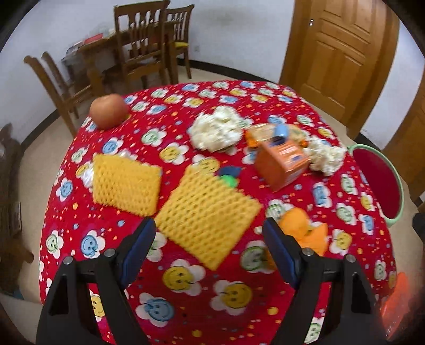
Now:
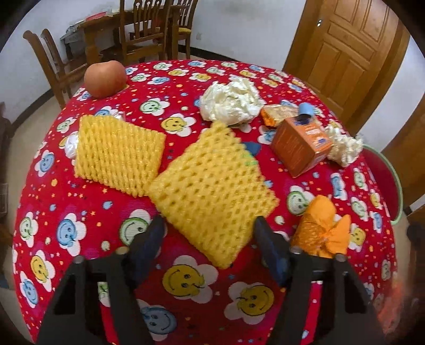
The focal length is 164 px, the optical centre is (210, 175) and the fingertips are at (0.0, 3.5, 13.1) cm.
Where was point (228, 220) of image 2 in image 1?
[215, 232]
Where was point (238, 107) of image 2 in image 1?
[221, 136]
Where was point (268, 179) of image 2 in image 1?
[249, 196]
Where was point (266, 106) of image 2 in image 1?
[251, 126]
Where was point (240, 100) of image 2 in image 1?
[221, 129]
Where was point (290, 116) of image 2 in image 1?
[270, 136]
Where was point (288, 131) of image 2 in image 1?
[263, 153]
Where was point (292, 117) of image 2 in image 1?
[269, 139]
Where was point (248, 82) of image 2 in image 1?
[230, 109]
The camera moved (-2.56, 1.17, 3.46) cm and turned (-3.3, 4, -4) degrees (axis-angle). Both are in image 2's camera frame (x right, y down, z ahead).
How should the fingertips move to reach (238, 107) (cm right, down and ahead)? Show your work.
In image 1: (221, 136)
Lens distortion: too large to triangulate
Depth by eye ≈ 15.7 cm
Right of the camera ≈ 2.9 cm
Down from the camera ≈ -7.0 cm
From the fingertips = (right, down, depth) − fingertips = (2.9, -7.0, 15.7) − (0.0, 3.5, 13.1) = (2.9, -10.5, 2.6) cm
Would the fingertips close on that exact spot? no
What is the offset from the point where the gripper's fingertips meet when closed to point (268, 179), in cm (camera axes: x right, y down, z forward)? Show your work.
In image 1: (249, 196)
Lens distortion: small
Without the rotation = (249, 196) rotated by (3.3, -4, 4) degrees = (236, 188)
Disparity in x = 236 − 268 = -32 px
Pixels from centre = 236 − 210 = 26 px
Depth = (focal length × move right − pixels from centre × move ahead) / disparity = (164 × (-2.56) − 26 × 3.46) / (-32) = (-419.84 − 89.96) / (-32) = -509.8 / (-32) = 15.9 cm
Right of the camera ≈ 5.9 cm
Down from the camera ≈ 0.4 cm
From the fingertips = (right, down, depth) − fingertips = (5.9, 0.4, 15.9) − (0.0, 3.5, 13.1) = (5.9, -3.1, 2.8) cm
Would the fingertips close on that exact spot? no
